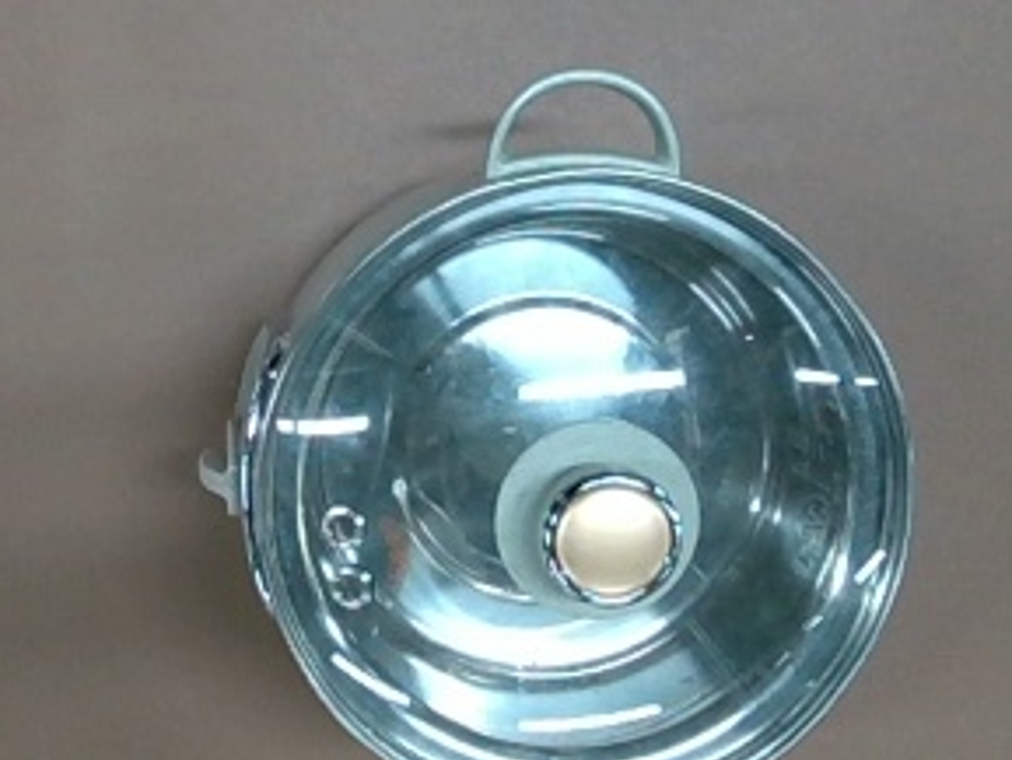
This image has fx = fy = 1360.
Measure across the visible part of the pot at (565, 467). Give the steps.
Physical size ≈ 24.3 cm
Edge pixels: (323, 695), (829, 273)
Size in pixels = √((829 − 323)² + (695 − 273)²) = 659 px
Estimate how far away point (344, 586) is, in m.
0.522
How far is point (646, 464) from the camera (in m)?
0.457
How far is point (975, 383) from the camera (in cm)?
62.6
